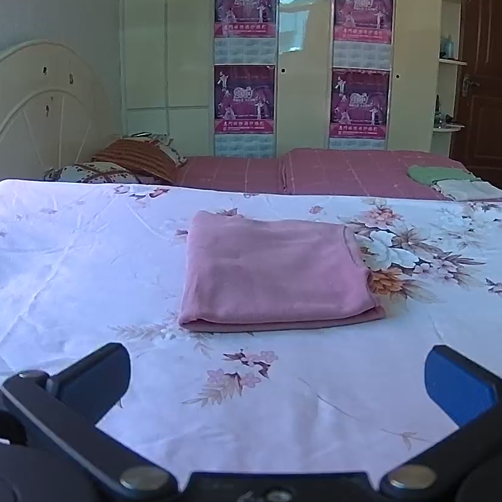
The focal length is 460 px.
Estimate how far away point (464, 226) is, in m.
0.80
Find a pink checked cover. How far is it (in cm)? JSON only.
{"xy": [353, 172], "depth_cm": 200.0}
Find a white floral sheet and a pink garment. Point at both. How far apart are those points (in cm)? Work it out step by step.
White floral sheet: at (49, 267), depth ≈ 60.4 cm
Pink garment: at (274, 276), depth ≈ 56.9 cm
Gap across the image ≈ 33.2 cm
Depth gap = 60.4 - 56.9 = 3.5 cm
Distance = √(gap across the image² + depth gap²) = √(33.2² + 3.5²) = 33.4 cm
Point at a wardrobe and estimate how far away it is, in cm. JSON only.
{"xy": [292, 11], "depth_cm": 253.3}
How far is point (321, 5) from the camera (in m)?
2.53
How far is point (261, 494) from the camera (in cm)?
5.8
